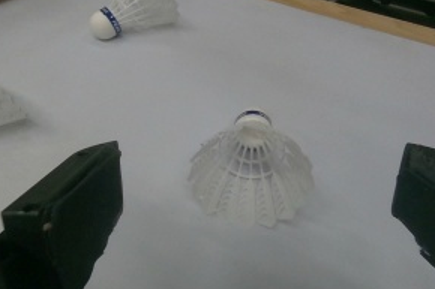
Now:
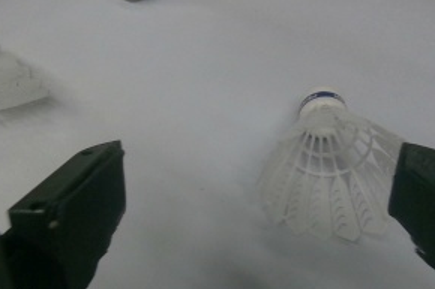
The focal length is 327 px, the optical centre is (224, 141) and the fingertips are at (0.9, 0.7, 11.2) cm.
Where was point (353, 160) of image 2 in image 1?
[275, 165]
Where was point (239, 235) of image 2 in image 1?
[178, 225]
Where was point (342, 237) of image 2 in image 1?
[263, 224]
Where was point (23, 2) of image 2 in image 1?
[9, 42]
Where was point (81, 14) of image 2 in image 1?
[59, 51]
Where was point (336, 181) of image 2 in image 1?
[261, 182]
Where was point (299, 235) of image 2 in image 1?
[228, 224]
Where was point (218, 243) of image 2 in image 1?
[160, 231]
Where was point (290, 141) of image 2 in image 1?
[222, 149]
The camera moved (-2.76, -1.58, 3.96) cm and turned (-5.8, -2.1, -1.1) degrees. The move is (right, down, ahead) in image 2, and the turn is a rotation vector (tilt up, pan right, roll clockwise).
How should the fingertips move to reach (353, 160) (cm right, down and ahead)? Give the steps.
Match in image 1: (275, 165)
Lens distortion: small
Corrected for the turn = (275, 165) rotated by (5.8, 2.1, 1.1) degrees = (287, 133)
Disparity in x = 287 - 353 = -66 px
Pixels from centre = 287 - 224 = 63 px
Depth = (focal length * move right - pixels from centre * move ahead) / disparity = (327 * (-2.76) - 63 * 3.96) / (-66) = (-902.52 - 249.48) / (-66) = -1152 / (-66) = 17.5 cm
Right of the camera = (x - centre x) * depth / focal length = (353 - 224) * 17.5 / 327 = 6.9 cm
Down from the camera = (y - centre y) * depth / focal length = (160 - 141) * 17.5 / 327 = 1.0 cm
From the fingertips = (right, down, depth) - fingertips = (6.9, 1.0, 17.5) - (0.9, 0.7, 11.2) = (6.0, 0.3, 6.3) cm
Between the fingers? no
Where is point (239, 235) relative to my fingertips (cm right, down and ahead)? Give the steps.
Match in image 1: (178, 225)
Lens distortion: small
Corrected for the turn = (178, 225) rotated by (5.8, 2.1, 1.1) degrees = (190, 189)
Disparity in x = 190 - 239 = -49 px
Pixels from centre = 190 - 224 = -34 px
Depth = (focal length * move right - pixels from centre * move ahead) / disparity = (327 * (-2.76) - (-34) * 3.96) / (-49) = (-902.52 - (-134.64)) / (-49) = -767.88 / (-49) = 15.7 cm
Right of the camera = (x - centre x) * depth / focal length = (239 - 224) * 15.7 / 327 = 0.7 cm
Down from the camera = (y - centre y) * depth / focal length = (235 - 141) * 15.7 / 327 = 4.5 cm
From the fingertips = (right, down, depth) - fingertips = (0.7, 4.5, 15.7) - (0.9, 0.7, 11.2) = (-0.2, 3.8, 4.5) cm
Between the fingers? no
